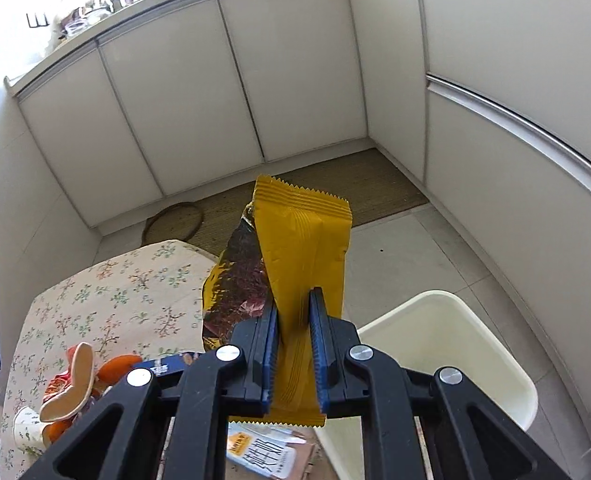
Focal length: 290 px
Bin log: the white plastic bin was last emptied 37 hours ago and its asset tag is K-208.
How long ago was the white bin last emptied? 37 hours ago
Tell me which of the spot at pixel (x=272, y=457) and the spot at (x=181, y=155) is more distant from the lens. spot at (x=181, y=155)
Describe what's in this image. A black two-jaw gripper holds up a yellow wrapper in a white kitchen, with a floral-covered surface holding assorted items on the left and a white bin on the right.
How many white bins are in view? There is one white bin.
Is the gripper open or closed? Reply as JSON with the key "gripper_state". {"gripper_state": "closed"}
